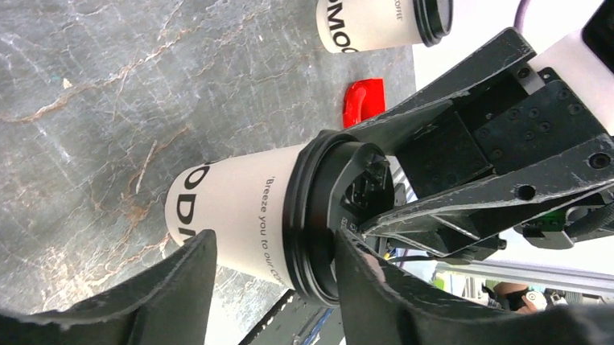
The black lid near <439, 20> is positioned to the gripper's right.
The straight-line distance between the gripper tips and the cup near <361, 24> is 27.7 cm.
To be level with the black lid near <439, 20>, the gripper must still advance 23.0 cm.
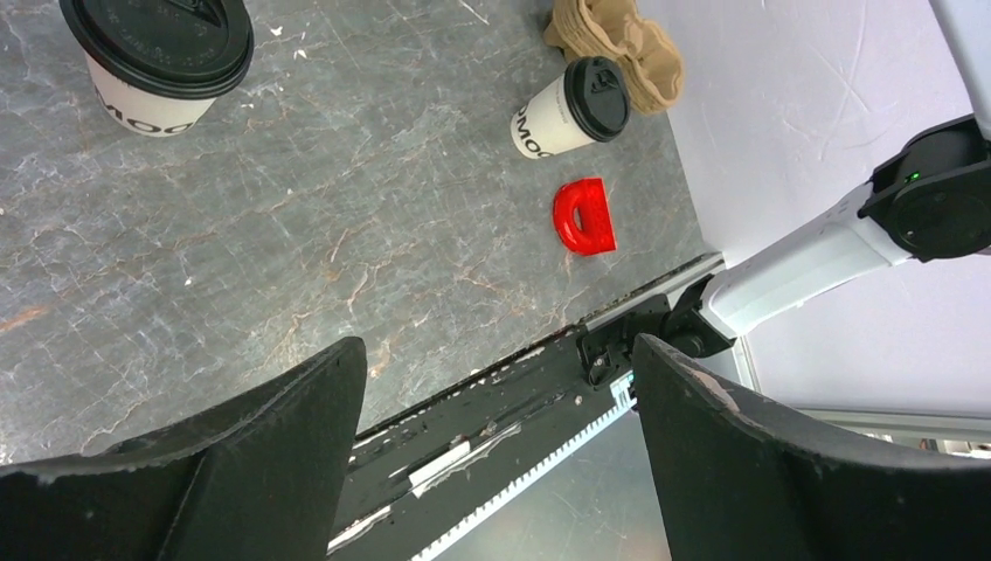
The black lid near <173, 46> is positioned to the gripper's left.
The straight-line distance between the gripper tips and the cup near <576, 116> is 40.8 cm.
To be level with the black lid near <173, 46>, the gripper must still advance 19.4 cm.
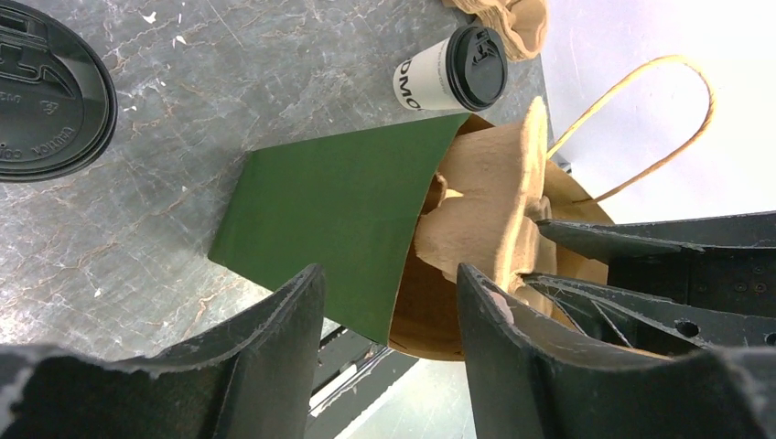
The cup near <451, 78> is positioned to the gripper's right.
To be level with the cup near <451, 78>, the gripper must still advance 29.2 cm.
